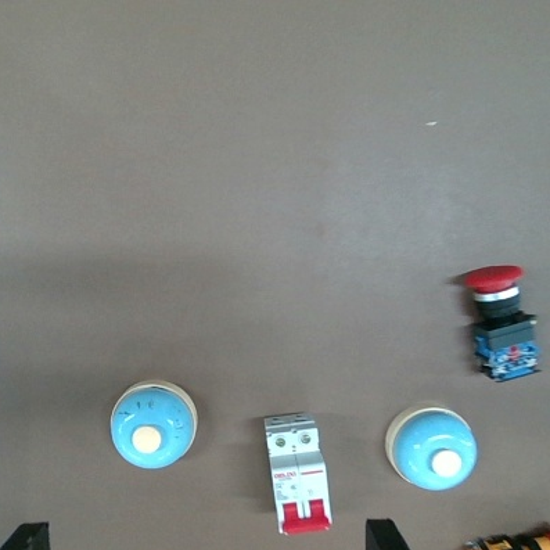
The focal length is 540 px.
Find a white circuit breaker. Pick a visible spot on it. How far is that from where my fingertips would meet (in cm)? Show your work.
Where the fingertips would meet: pixel (207, 529), depth ~ 16.4 cm
White circuit breaker: pixel (293, 435), depth ~ 37.1 cm
Forward = object depth - fingertip depth = 37.1 - 16.4 = 20.7 cm
Right of the fingertips ~ 4.6 cm
Down from the fingertips ~ 1.0 cm
Total distance = sqrt(forward**2 + right**2 + down**2) = sqrt(20.7**2 + 4.6**2 + 1.0**2) = 21.2 cm
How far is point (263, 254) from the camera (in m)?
0.393
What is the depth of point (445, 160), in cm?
38.2
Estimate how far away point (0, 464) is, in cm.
41.9
